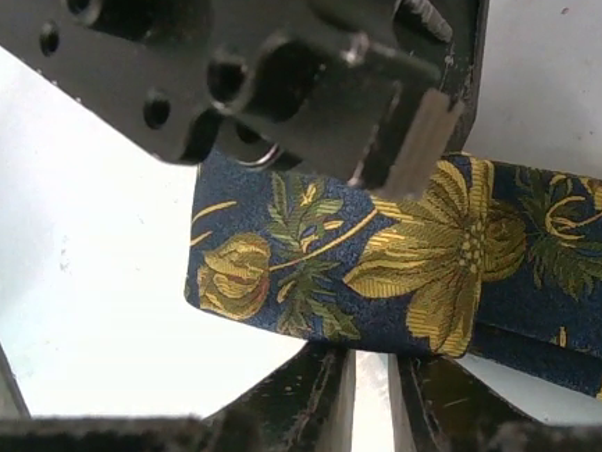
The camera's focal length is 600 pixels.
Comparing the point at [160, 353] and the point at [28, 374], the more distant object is the point at [28, 374].
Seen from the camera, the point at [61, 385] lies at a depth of 215 mm.
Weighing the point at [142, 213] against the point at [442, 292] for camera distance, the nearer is the point at [442, 292].
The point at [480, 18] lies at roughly 109 mm from the camera.
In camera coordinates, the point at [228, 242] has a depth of 123 mm.
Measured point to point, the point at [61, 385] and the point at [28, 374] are 18 mm apart.
